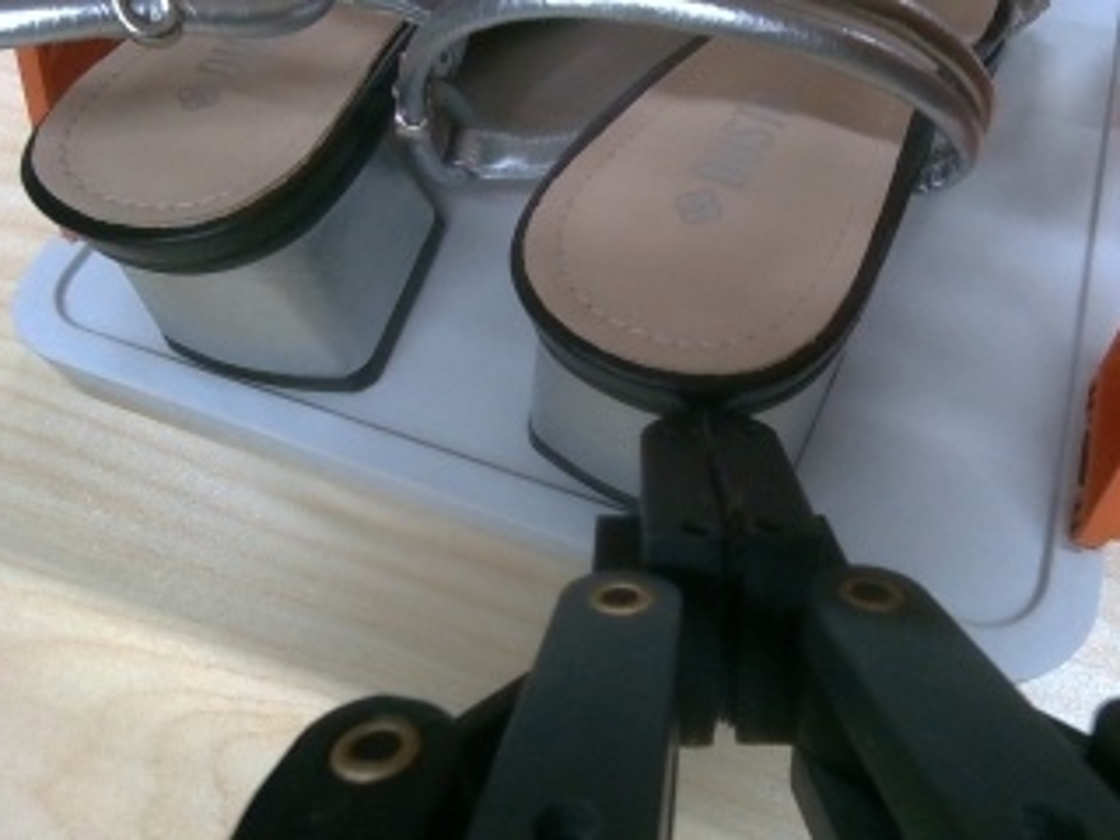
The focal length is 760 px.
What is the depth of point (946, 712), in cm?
5.5
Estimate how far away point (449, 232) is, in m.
0.179
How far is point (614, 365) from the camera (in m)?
0.100
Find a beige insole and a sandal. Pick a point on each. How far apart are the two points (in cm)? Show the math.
Beige insole: pixel (187, 124), depth: about 12.8 cm
Sandal: pixel (712, 218), depth: about 11.0 cm
Offset in the image plane: about 9.0 cm
Depth offset = 12.8 - 11.0 = 1.8 cm
Straight-line distance = sqrt(offset in the image plane^2 + depth offset^2) = sqrt(9.0^2 + 1.8^2) = 9.2 cm
